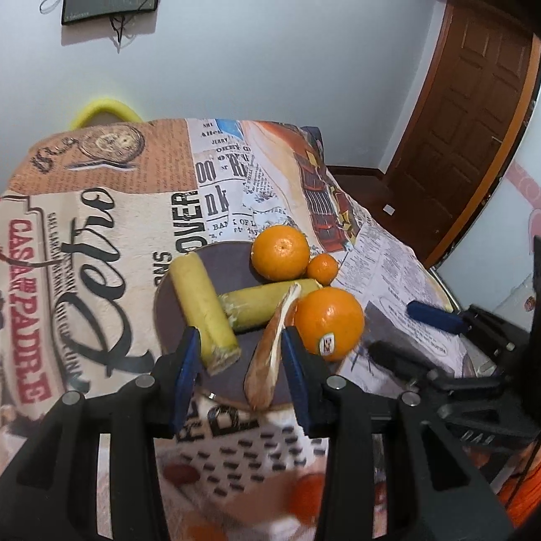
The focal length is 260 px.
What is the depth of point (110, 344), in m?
0.204
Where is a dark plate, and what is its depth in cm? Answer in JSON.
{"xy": [226, 261], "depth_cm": 28.4}
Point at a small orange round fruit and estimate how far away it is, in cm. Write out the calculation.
Pixel: (279, 252)
Endpoints: (251, 253), (309, 253)
Size in the image = 309 - 251 = 58 px
Physical size ≈ 6.3 cm
Distance = focal length · physical size / size in the image = 260 · 6.3 / 58 = 28.2 cm
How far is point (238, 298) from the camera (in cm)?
22.5
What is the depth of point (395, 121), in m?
1.558
